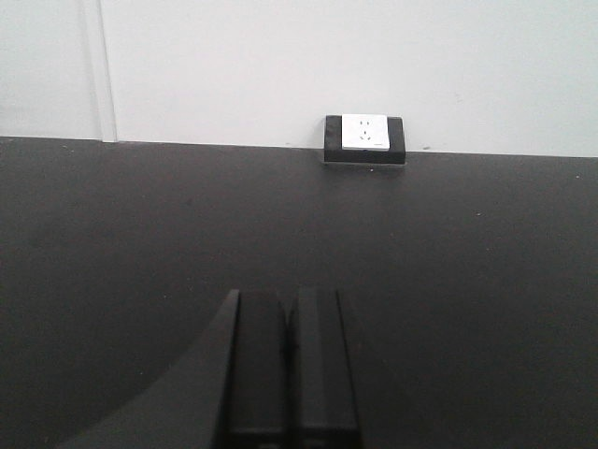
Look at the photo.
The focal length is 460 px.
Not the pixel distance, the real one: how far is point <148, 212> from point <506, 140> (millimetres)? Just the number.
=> 668
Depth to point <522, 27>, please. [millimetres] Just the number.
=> 786
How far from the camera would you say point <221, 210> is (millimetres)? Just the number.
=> 616
